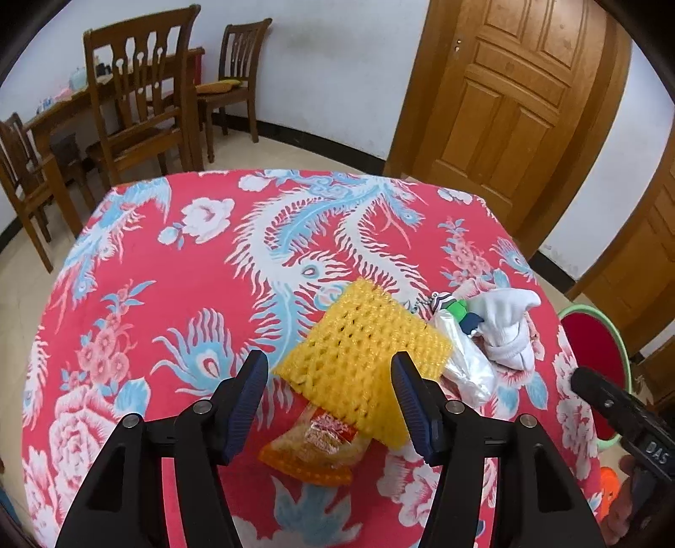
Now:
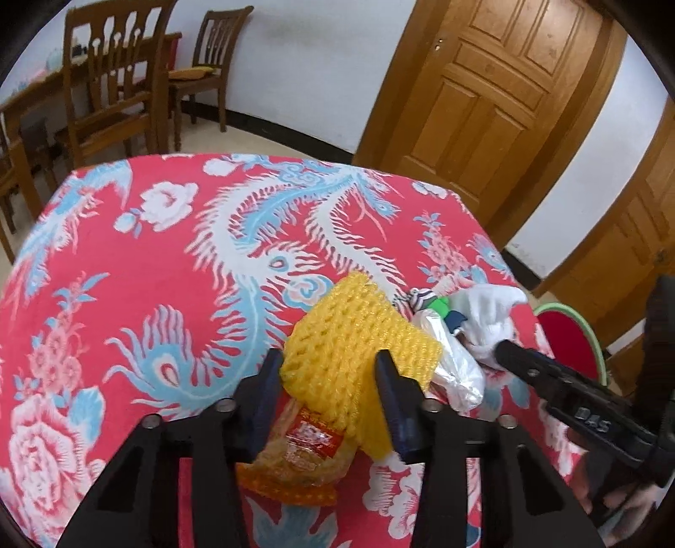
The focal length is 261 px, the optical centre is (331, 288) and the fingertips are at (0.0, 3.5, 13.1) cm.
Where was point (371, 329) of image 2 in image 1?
[382, 331]
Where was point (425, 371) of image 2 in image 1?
[436, 366]
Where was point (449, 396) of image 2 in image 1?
[461, 392]
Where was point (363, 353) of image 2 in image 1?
[377, 354]
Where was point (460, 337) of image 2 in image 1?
[477, 338]
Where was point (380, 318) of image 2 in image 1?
[390, 318]
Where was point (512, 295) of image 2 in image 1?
[526, 298]
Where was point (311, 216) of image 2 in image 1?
[340, 227]
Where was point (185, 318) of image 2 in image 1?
[226, 319]
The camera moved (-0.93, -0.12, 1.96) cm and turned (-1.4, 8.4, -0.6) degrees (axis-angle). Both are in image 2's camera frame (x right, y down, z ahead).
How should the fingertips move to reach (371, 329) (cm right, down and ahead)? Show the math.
In image 1: (382, 331)
Lens distortion: too large to triangulate
Depth by eye ≈ 12.4 cm
Right of the camera = (x - centre x) × depth / focal length = (371 - 331) × 12.4 / 261 = 1.9 cm
Down from the camera = (y - centre y) × depth / focal length = (329 - 288) × 12.4 / 261 = 1.9 cm
Offset = (right, down, depth) - fingertips = (1.9, 1.9, 12.4) - (0.0, 3.5, 13.1) = (1.9, -1.6, -0.7) cm
Between the fingers? maybe
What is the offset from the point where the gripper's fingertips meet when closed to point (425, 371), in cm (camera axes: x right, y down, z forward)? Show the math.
In image 1: (436, 366)
Lens distortion: too large to triangulate
Depth by eye ≈ 12.8 cm
Right of the camera ≈ 5.0 cm
Down from the camera ≈ 4.4 cm
Offset = (right, down, depth) - fingertips = (5.0, 4.4, 12.8) - (0.0, 3.5, 13.1) = (5.0, 0.9, -0.3) cm
Between the fingers? no
